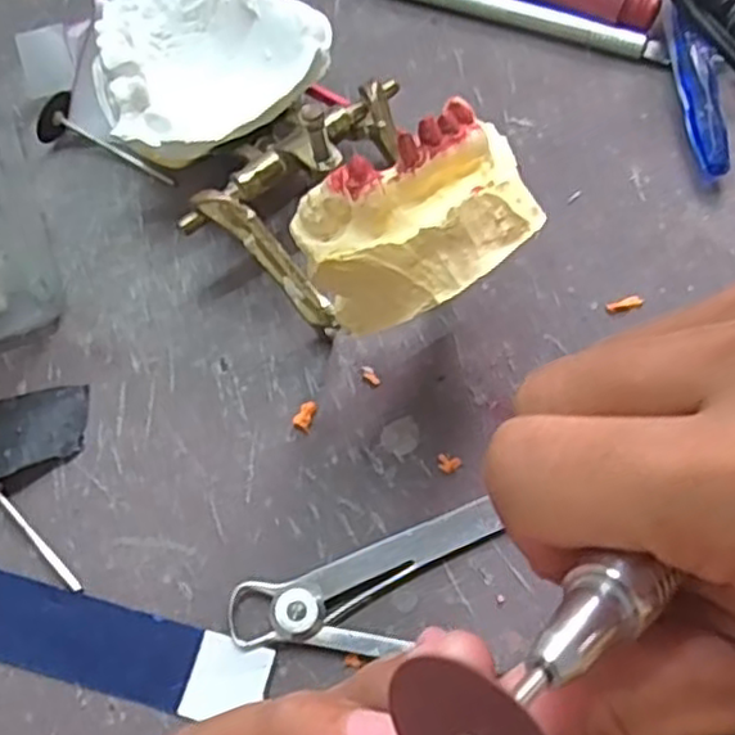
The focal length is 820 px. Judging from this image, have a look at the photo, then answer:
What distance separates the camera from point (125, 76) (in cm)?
23.6

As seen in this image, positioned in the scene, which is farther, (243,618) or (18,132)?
(18,132)

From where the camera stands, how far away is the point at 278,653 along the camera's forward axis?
0.680ft

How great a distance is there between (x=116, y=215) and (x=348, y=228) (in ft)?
0.377

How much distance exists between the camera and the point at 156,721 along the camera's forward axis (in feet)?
0.666

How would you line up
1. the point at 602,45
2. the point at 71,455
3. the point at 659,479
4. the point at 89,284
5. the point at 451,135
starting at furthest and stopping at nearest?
the point at 602,45 > the point at 89,284 > the point at 71,455 > the point at 451,135 > the point at 659,479

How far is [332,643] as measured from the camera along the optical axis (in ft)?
0.678

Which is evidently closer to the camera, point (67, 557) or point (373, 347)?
point (67, 557)

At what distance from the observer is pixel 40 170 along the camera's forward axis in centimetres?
26.9

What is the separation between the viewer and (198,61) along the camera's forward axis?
25.8cm

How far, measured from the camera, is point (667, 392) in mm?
129

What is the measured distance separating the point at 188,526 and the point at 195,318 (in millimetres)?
63

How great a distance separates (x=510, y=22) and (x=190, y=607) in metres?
0.220

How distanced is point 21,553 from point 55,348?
0.061 metres

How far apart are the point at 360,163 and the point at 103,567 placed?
12.7cm

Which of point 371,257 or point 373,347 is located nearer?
point 371,257

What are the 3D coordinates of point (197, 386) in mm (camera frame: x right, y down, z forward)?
(-49, 5, 239)

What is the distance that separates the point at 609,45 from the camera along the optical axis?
279mm

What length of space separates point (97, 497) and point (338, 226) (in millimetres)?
106

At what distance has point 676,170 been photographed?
0.263m

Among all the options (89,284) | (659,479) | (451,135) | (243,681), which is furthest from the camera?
(89,284)

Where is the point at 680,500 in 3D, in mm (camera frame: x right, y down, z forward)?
(43, 18, 113)

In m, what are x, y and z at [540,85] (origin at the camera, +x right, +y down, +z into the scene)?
(0.059, -0.096, 0.279)
